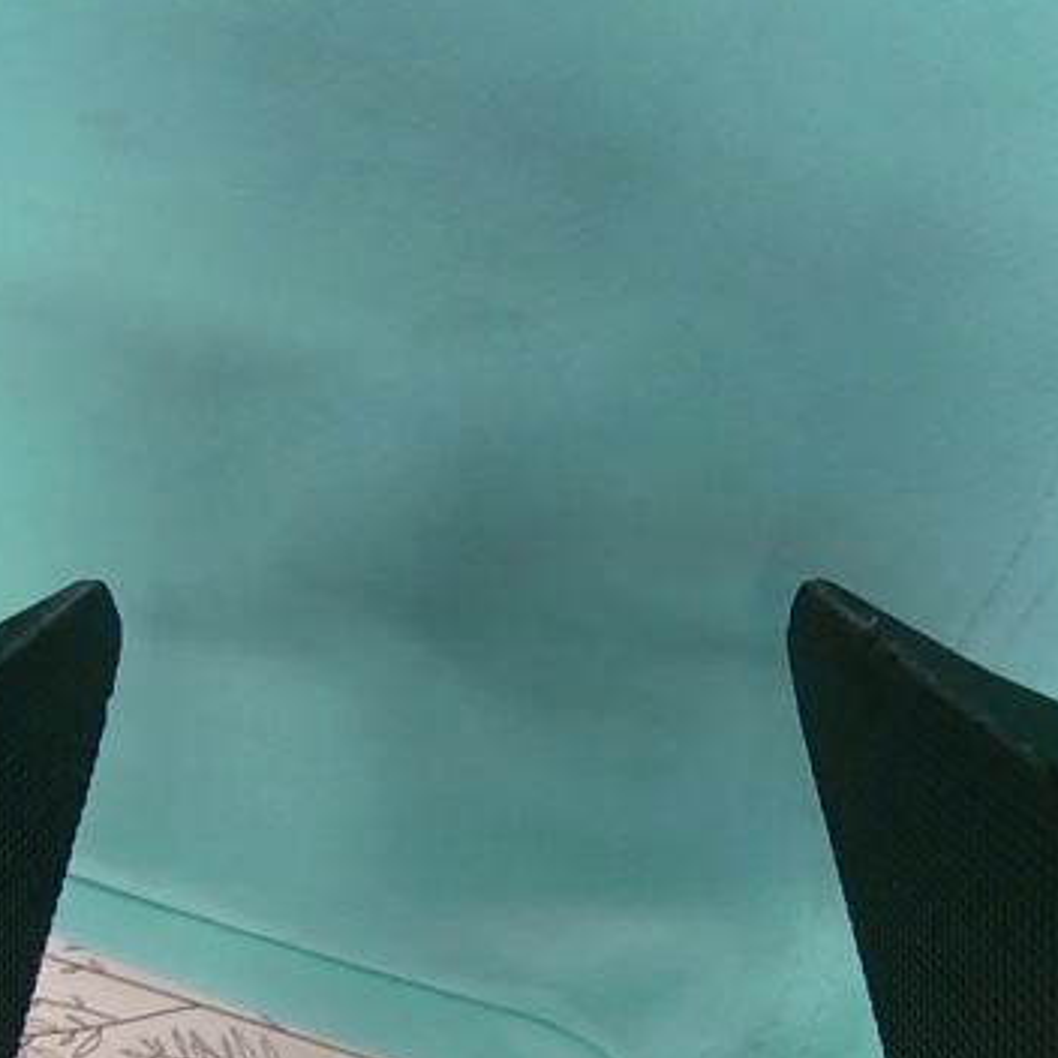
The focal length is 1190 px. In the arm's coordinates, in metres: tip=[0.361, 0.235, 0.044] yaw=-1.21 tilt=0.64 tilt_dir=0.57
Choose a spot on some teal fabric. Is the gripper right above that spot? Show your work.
Teal fabric: pixel (443, 205)
Spot straight below the gripper: (477, 551)
Gap right in the image ≈ -0.004 m
Gap up in the image ≈ 0.049 m
Image right, in the arm's axes = (cos(yaw), sin(yaw)) = (cos(-1.21), sin(-1.21)) = (0.353, -0.936)
Image up, in the arm's axes = (-sin(yaw), cos(yaw)) = (0.936, 0.353)
Move = gap right × image right + gap up × image up = -0.004 × (0.353, -0.936) + 0.049 × (0.936, 0.353) = (0.044, 0.021) m
Target = tip + move = (0.361, 0.235) + (0.044, 0.021) = (0.405, 0.256) m
Length of the move = √(0.044² + 0.021²) = 0.049 m
Lined up (within 0.02 m)? 0.049 ≥ 0.02, so no
